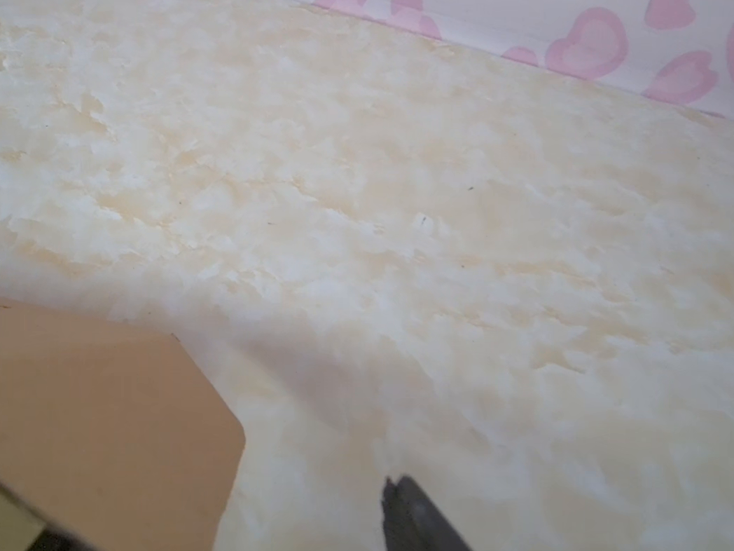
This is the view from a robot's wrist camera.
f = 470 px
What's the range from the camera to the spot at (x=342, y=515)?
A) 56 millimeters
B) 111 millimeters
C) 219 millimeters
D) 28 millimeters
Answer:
C) 219 millimeters
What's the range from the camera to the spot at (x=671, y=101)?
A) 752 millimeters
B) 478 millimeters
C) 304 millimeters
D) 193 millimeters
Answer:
B) 478 millimeters
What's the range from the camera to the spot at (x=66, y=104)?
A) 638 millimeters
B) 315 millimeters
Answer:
B) 315 millimeters
